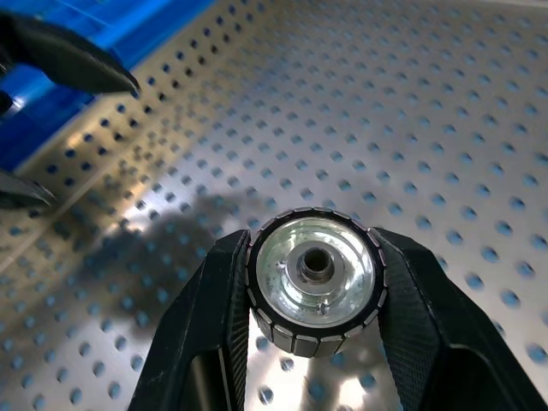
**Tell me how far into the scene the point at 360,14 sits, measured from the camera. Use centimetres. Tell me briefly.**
Along the camera's viewing axis, the point at 360,14 is 29.8 centimetres out.

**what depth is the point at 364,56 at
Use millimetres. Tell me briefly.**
The point at 364,56 appears at a camera distance of 271 millimetres.

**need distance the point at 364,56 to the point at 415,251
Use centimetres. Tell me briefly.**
Straight-line distance, the point at 364,56 to the point at 415,251: 23.6 centimetres.

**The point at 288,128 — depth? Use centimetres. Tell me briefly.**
The camera is separated from the point at 288,128 by 25.0 centimetres.

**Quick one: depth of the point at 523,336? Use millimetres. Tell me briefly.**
The distance between the lens and the point at 523,336 is 155 millimetres.

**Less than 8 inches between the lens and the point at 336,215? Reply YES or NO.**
YES.

